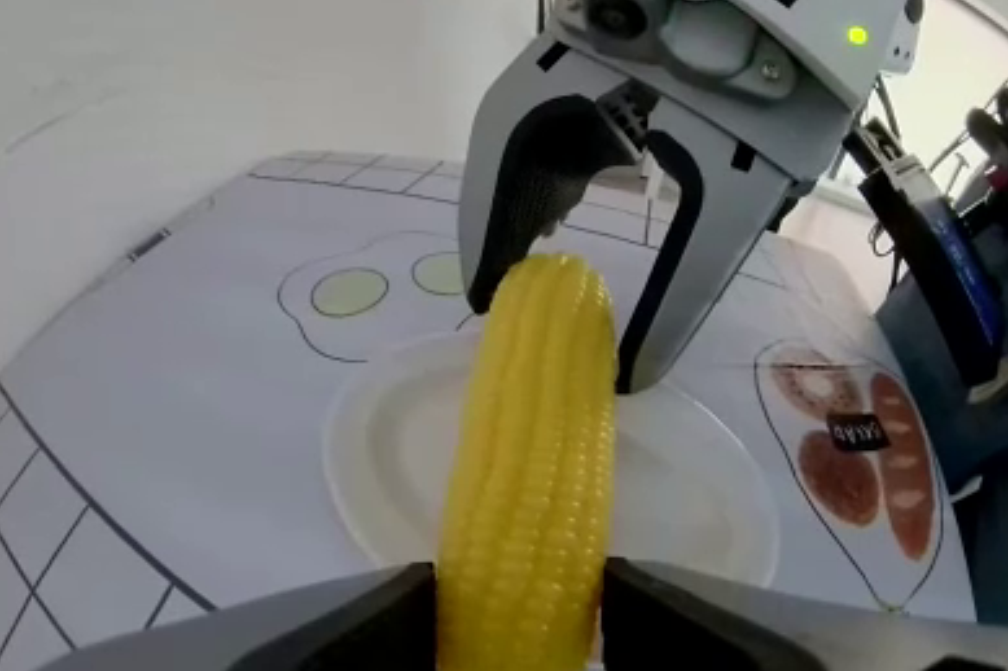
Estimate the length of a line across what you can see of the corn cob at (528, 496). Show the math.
Real size ~ 4.5 cm
Edge pixels: (445, 486), (613, 507)
Size in pixels = sqrt((613 - 445)**2 + (507 - 486)**2) = 169 px
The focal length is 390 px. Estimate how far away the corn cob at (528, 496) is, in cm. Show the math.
Distance = focal length * real size / size in pixels = 390 * 4.5 / 169 = 10.4 cm
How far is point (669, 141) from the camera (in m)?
0.109
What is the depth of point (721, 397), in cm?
18.3
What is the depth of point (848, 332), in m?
0.227
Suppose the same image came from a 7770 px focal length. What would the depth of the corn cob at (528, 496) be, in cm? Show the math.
Distance = focal length * real size / size in pixels = 7770 * 4.5 / 169 = 206.9 cm
